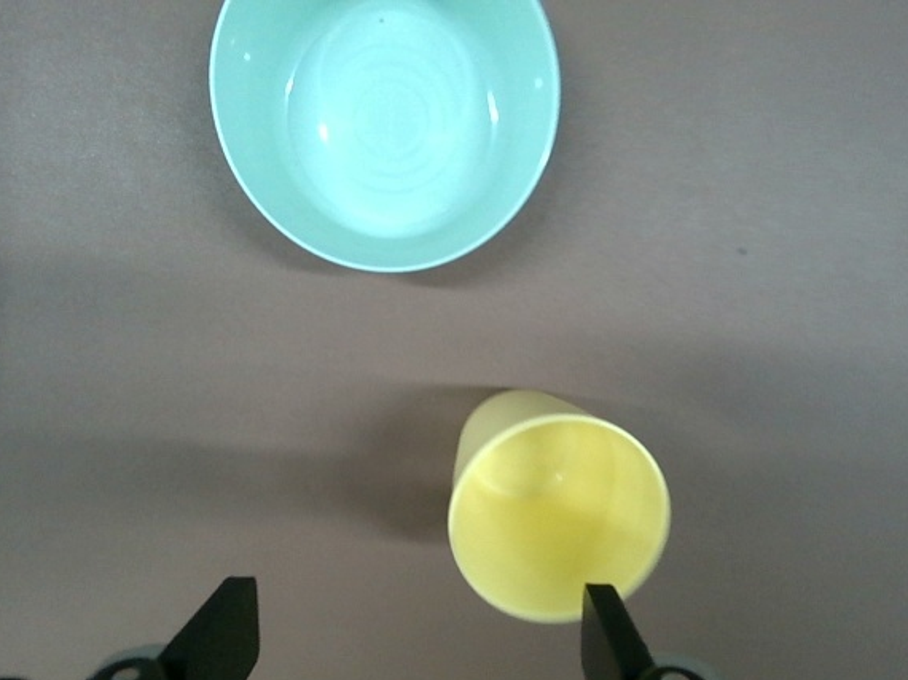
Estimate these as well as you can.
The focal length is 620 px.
fingers to the bowl at (387,128) forward along the tool axis - 10.4 cm
the bowl at (387,128) offset left or right of the gripper - Left by 1.9 cm
the bowl at (387,128) up/down offset (gripper frame) - Up by 16.1 cm
